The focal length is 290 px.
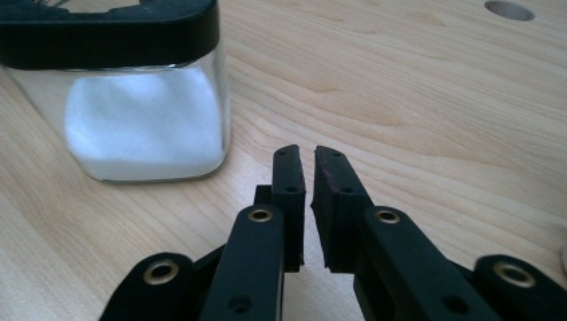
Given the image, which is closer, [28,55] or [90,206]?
[28,55]

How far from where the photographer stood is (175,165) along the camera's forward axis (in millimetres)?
133

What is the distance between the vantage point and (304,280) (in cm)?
11.8

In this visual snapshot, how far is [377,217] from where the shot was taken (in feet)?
0.23

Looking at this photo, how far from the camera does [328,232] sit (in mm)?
79

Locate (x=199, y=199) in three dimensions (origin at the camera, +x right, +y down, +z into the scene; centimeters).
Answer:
(-4.0, 1.9, 14.0)

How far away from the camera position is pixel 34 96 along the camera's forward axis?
9.9 centimetres

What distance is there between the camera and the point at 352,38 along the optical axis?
24.8cm

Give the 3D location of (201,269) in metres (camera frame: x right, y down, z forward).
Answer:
(-0.017, 0.023, 0.061)

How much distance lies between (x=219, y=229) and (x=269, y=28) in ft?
0.62

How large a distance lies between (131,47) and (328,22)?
0.719ft

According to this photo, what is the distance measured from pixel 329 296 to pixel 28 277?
11.8cm

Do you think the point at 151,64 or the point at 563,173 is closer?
the point at 151,64

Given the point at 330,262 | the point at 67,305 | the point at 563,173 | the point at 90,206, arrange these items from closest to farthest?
1. the point at 330,262
2. the point at 67,305
3. the point at 90,206
4. the point at 563,173

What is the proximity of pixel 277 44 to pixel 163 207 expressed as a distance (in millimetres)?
160

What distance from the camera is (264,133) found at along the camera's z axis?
6.70 inches

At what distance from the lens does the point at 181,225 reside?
131mm

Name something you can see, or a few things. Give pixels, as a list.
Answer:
- jar [143,114]
